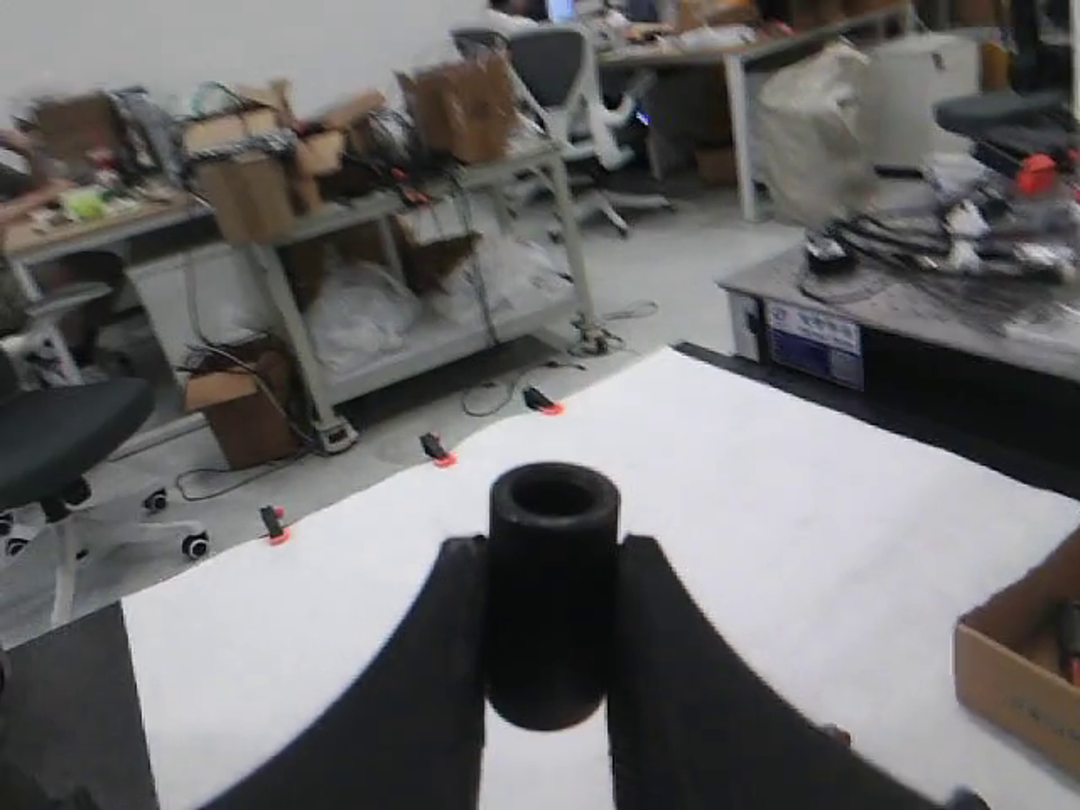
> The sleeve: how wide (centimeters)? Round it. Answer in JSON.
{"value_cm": 2}
